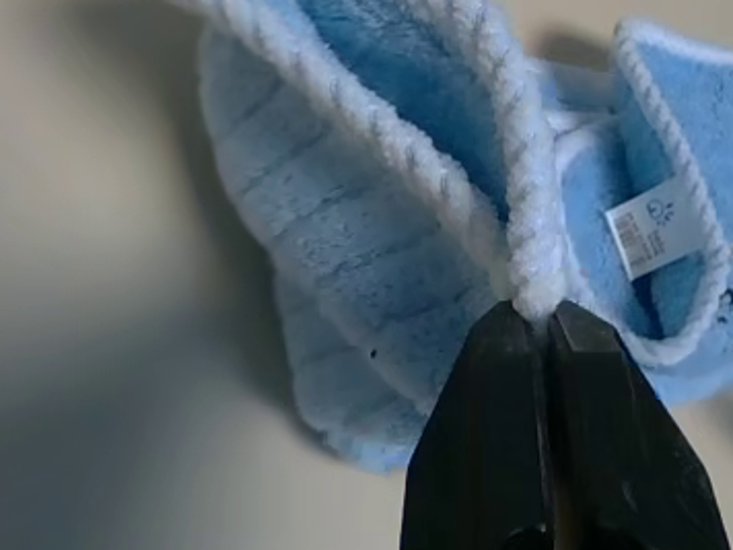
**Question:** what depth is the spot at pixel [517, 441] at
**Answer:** approximately 8.3cm

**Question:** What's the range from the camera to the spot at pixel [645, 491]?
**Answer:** approximately 7.6cm

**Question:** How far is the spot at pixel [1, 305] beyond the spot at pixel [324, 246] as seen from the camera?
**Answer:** approximately 2.9cm

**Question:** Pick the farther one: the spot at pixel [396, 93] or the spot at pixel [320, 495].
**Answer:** the spot at pixel [320, 495]

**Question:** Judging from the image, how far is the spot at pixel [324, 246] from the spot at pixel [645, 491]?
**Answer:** approximately 8.0cm

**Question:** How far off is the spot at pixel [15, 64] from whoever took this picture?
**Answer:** approximately 18.5cm

